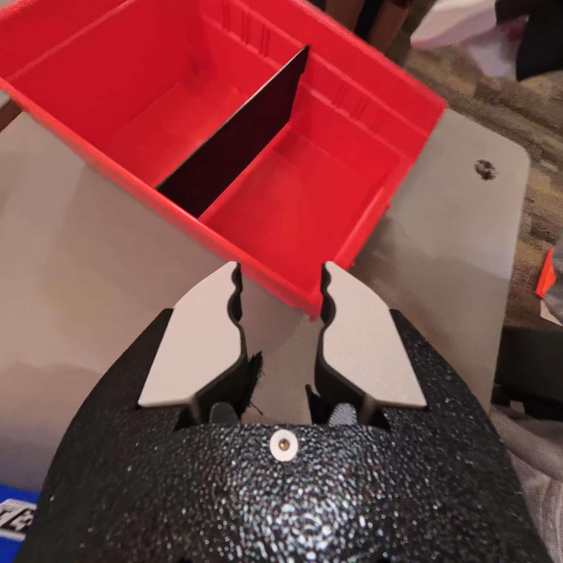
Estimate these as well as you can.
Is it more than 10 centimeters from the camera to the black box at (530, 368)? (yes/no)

yes

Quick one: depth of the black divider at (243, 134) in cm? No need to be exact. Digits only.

22

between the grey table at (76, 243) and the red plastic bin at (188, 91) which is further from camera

red plastic bin

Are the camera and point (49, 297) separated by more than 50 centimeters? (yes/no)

no

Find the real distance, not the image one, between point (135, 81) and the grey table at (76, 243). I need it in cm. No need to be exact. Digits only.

17

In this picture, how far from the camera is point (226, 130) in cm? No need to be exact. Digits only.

19

